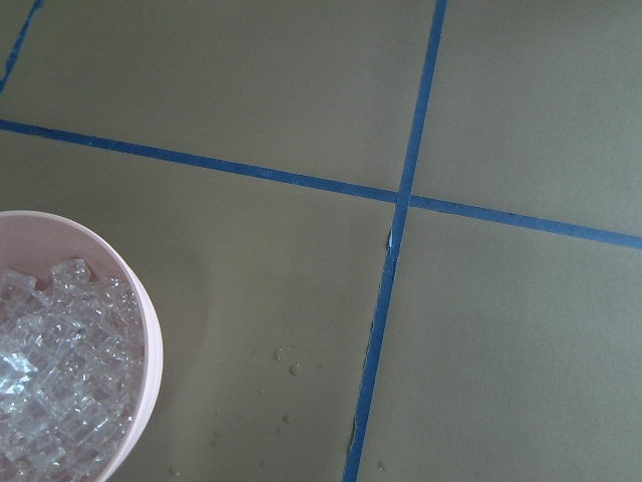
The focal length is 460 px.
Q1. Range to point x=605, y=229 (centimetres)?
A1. 37.8 centimetres

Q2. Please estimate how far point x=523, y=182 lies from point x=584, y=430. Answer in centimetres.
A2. 19.7 centimetres

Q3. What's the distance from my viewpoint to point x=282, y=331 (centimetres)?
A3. 37.2 centimetres

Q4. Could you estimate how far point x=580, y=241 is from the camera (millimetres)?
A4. 377 millimetres

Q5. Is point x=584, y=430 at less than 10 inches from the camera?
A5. no

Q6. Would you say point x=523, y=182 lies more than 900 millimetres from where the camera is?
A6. no

